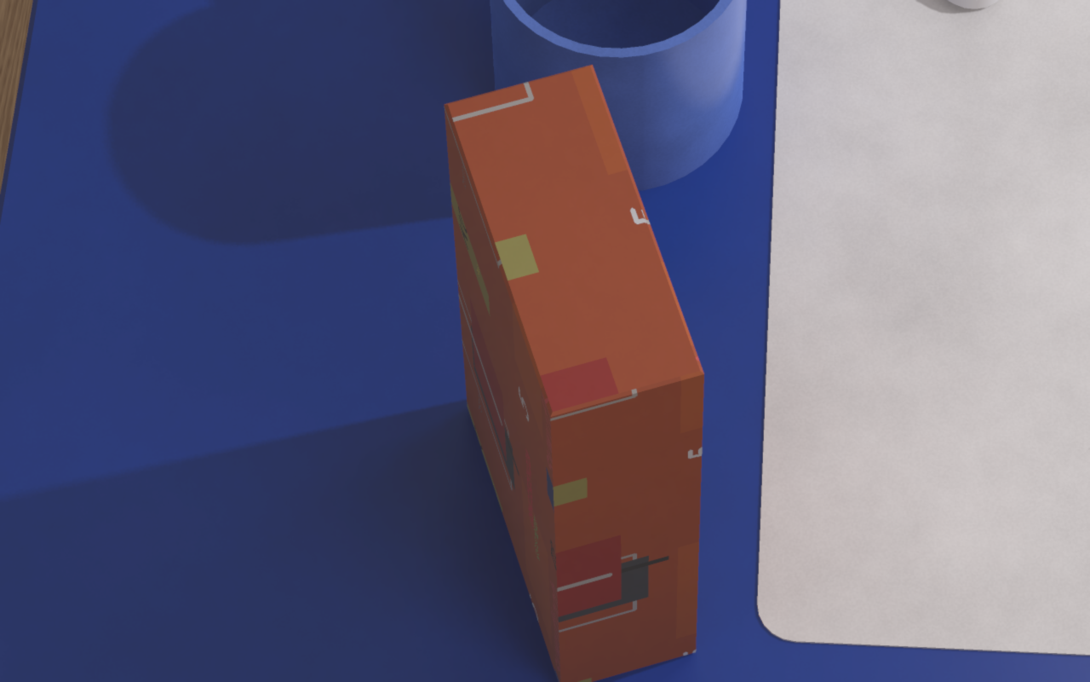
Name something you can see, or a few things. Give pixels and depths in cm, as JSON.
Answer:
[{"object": "box", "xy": [577, 373], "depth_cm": 105.0}]

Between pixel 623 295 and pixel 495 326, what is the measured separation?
0.199ft

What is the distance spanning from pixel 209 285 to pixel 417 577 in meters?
0.11

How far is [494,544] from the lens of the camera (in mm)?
1217

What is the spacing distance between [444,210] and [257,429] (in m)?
0.09

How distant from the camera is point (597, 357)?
105.2 centimetres

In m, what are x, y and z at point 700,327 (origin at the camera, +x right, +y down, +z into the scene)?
(0.046, -0.004, 1.249)

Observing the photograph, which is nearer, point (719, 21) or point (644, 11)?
point (719, 21)

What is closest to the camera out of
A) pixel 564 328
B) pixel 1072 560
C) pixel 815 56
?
pixel 564 328

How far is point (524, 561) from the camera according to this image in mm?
1199

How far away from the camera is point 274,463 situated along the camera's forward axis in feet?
4.04

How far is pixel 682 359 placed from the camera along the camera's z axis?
41.41 inches

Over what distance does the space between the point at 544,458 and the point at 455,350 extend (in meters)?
0.17

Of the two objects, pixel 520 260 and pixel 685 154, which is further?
pixel 685 154

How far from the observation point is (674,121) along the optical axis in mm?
1242

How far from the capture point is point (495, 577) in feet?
3.98

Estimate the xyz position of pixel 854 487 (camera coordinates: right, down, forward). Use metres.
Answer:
(0.089, 0.042, 1.223)

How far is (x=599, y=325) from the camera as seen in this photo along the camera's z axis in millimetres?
1057
